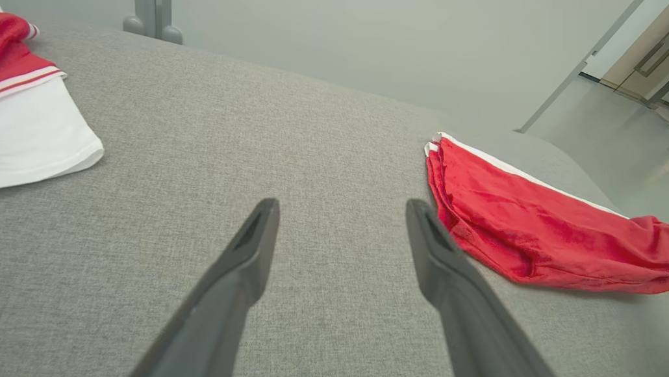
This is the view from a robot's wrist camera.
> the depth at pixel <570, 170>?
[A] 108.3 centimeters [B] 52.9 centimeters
B
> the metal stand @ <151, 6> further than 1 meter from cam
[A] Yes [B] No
B
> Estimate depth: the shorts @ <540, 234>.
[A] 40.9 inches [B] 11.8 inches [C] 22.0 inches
B
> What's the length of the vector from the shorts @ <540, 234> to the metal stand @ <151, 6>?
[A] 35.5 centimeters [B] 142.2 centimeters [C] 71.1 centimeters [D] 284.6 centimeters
C
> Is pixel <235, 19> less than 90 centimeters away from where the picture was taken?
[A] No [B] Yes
B
